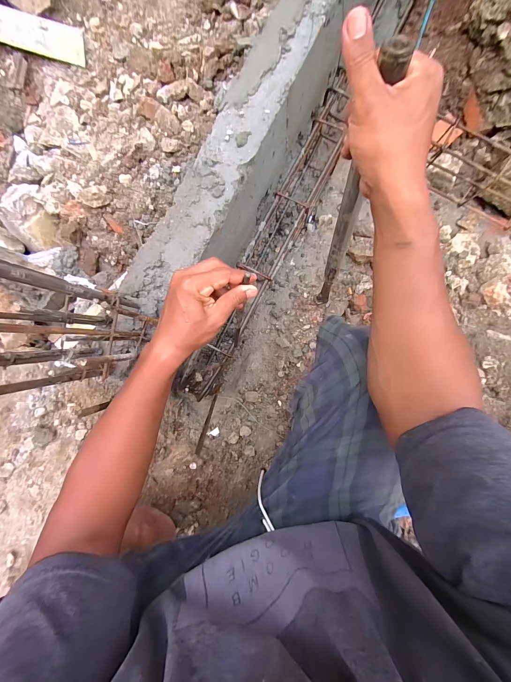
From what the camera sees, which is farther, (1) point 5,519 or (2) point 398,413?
(1) point 5,519

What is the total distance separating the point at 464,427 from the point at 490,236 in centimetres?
82.5

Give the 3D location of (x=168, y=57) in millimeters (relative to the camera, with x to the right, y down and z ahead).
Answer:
(-219, -710, 711)

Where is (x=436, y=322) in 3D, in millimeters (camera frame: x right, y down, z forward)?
(165, -17, 259)

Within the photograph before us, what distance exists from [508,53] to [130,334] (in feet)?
3.632

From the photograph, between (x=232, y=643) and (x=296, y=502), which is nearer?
(x=232, y=643)

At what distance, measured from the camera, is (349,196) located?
0.344 meters

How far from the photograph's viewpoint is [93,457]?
304mm

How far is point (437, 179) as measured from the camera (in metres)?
0.833

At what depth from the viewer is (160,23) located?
738 mm

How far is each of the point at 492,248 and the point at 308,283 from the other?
520 millimetres

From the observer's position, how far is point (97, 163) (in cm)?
72.4

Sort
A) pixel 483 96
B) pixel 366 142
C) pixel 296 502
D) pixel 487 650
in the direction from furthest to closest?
pixel 483 96, pixel 296 502, pixel 366 142, pixel 487 650

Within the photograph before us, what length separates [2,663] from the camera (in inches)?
8.14

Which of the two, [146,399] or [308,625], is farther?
[146,399]

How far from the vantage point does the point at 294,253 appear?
833 mm

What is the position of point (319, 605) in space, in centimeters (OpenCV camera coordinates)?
(4.7, 19.2, 20.6)

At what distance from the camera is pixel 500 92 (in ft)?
2.447

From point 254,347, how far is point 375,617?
648 millimetres

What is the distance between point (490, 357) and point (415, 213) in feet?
1.864

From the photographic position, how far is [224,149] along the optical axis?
1.829 feet

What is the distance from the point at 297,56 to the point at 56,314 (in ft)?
2.139

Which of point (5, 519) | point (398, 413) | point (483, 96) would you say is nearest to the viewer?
point (398, 413)
